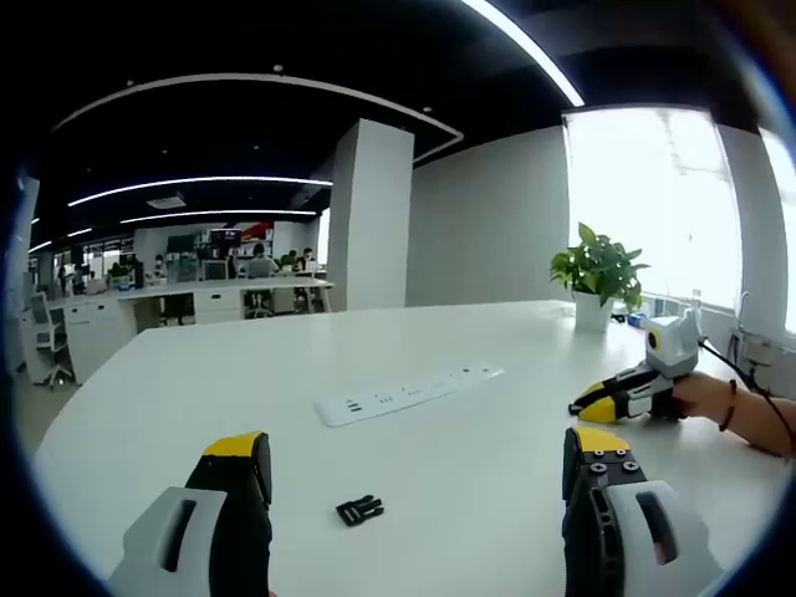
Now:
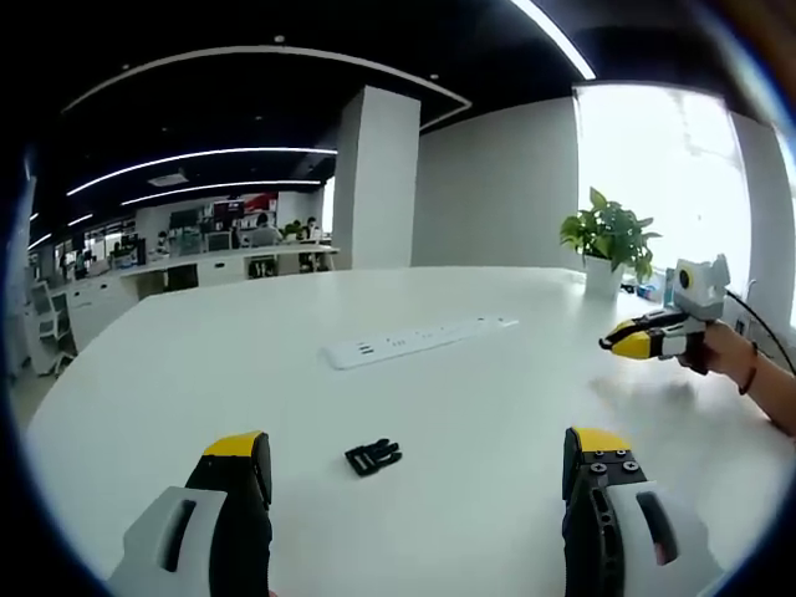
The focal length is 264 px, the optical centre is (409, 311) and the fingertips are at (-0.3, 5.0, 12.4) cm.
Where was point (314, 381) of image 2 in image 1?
[307, 436]
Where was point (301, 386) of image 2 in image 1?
[296, 441]
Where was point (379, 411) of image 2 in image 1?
[368, 468]
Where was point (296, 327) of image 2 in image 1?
[290, 378]
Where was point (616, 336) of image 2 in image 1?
[585, 400]
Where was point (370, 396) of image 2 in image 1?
[358, 453]
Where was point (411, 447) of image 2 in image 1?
[393, 502]
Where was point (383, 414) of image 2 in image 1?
[372, 471]
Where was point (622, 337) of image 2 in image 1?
[590, 402]
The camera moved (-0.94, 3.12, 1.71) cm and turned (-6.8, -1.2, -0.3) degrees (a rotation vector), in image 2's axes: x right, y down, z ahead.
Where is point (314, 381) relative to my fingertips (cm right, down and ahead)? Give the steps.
Match in image 1: (307, 436)
Lens distortion: too large to triangulate
Depth ≈ 22.1 cm
Right of the camera ≈ -8.6 cm
Down from the camera ≈ 6.3 cm
Offset = (right, down, depth) - fingertips = (-8.6, 6.3, 22.1) - (-0.3, 5.0, 12.4) = (-8.3, 1.3, 9.7) cm
Would the fingertips close on that exact spot? no
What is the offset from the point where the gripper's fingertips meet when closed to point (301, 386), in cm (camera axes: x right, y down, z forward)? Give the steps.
Match in image 1: (296, 441)
Lens distortion: too large to triangulate
Depth ≈ 21.1 cm
Right of the camera ≈ -9.5 cm
Down from the camera ≈ 6.5 cm
Offset = (right, down, depth) - fingertips = (-9.5, 6.5, 21.1) - (-0.3, 5.0, 12.4) = (-9.2, 1.5, 8.7) cm
Would the fingertips close on that exact spot? no
